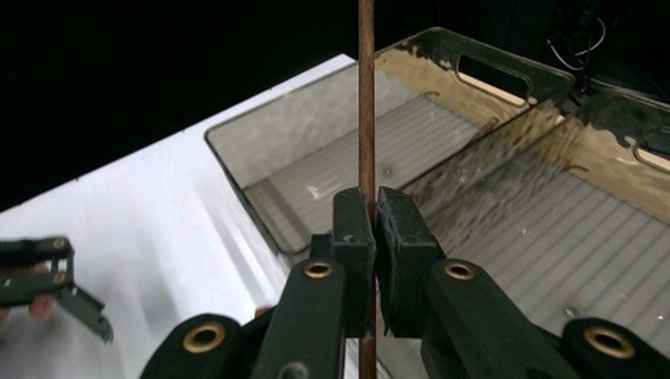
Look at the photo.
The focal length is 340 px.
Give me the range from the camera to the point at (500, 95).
It's 13.2 inches away.
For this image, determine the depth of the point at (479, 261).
Looks like 9.9 inches.
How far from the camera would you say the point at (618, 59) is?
Depth: 53.8 inches.
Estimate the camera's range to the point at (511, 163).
Estimated at 8.6 inches.
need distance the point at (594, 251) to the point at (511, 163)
It comes to 3.9 inches.
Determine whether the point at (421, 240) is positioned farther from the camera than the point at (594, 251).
no
